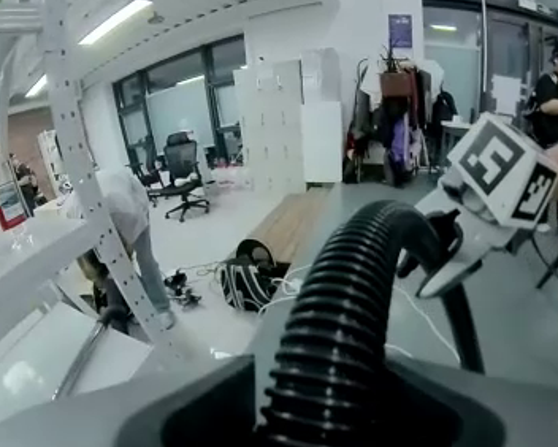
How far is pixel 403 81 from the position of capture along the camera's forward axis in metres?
2.272

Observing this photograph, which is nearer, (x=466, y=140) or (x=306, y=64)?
(x=466, y=140)

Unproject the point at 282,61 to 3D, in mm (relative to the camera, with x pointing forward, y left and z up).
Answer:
(2723, -9, 2056)

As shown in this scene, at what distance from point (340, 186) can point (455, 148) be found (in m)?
2.762

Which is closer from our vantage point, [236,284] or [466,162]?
[466,162]

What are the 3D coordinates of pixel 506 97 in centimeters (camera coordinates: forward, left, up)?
(234.3, -321.1, 191.6)

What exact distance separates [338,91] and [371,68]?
531 mm

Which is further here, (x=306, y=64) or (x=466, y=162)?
(x=306, y=64)

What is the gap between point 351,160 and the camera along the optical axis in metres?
2.887

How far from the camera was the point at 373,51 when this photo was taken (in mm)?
2565

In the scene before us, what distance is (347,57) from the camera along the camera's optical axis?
2706 mm

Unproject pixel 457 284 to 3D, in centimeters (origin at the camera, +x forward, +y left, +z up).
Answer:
(20.3, -18.4, -6.3)

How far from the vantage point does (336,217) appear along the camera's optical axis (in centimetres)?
206.9

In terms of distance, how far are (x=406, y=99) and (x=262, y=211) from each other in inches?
86.75

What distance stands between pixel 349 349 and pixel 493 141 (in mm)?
208

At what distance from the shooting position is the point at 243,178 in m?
3.855

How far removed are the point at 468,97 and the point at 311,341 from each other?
4.049 metres

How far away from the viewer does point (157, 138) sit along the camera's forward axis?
4.581 meters

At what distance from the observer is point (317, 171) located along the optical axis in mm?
3102

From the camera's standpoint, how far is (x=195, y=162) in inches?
130.64

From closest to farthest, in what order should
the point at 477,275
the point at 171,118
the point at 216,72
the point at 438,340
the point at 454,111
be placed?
the point at 438,340
the point at 477,275
the point at 454,111
the point at 216,72
the point at 171,118

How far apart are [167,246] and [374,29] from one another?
3660 mm

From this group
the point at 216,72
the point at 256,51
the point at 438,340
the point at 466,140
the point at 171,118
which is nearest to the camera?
the point at 466,140
